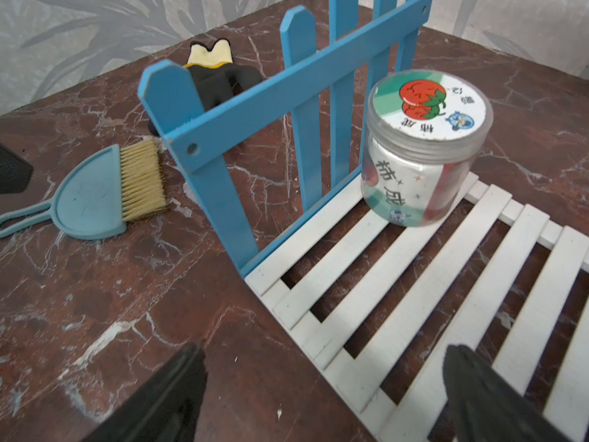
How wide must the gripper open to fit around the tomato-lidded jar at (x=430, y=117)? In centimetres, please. 7.4
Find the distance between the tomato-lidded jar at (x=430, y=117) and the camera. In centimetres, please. 18.8
